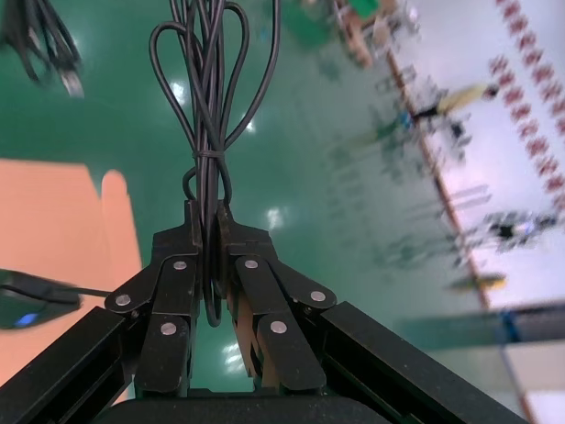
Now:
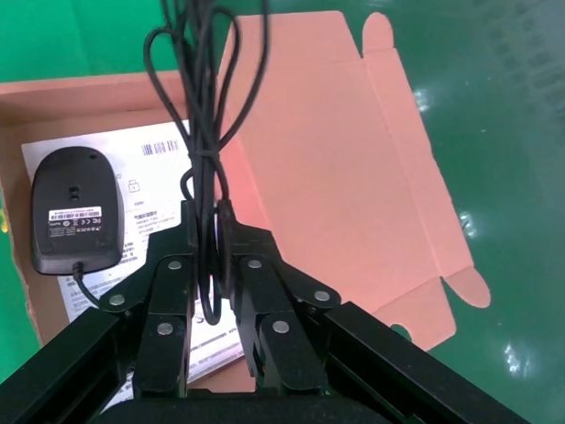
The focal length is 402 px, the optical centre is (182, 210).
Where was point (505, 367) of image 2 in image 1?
out of view
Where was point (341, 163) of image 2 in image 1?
[61, 270]
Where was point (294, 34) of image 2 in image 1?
[44, 177]
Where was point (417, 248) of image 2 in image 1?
hidden
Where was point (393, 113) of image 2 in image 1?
[119, 239]
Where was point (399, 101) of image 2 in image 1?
[126, 232]
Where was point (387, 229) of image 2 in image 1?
hidden
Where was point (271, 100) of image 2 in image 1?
[11, 220]
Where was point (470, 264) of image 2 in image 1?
hidden
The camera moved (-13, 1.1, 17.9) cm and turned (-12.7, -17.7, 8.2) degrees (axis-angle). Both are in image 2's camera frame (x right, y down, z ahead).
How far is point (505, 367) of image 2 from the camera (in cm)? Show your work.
Match in image 1: out of view, so can't triangulate
Depth ≈ 50.0 cm
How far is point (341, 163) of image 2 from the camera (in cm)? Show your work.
Match in image 1: (61, 270)
Lens distortion: small
Without the rotation = (61, 270) rotated by (12.7, 17.7, -8.2) degrees = (192, 186)
Shift in x = 192 - 341 = -149 px
Pixels from centre = 192 - 182 = 10 px
Depth = (focal length × move right - pixels from centre × move ahead) / shift = (402 × (-13) - 10 × 17.9) / (-149) = (-5226 - 179) / (-149) = -5405 / (-149) = 36.3 cm
